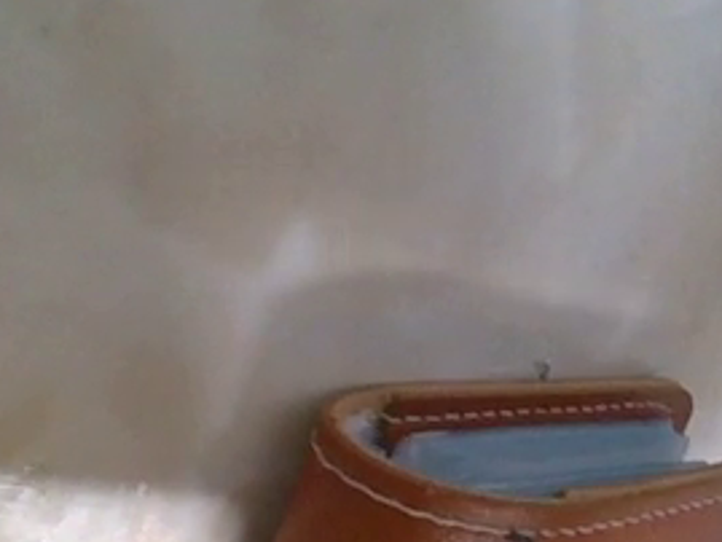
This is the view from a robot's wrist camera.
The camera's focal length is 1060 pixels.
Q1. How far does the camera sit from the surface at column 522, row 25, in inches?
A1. Close to 4.1 in.

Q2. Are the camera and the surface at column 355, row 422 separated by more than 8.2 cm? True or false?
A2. true

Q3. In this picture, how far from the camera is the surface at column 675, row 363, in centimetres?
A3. I'd estimate 15.0 cm.

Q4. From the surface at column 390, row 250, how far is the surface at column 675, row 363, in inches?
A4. My estimate is 2.5 in.

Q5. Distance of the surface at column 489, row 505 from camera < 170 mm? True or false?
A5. true

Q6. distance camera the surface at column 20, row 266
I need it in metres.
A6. About 0.079 m.

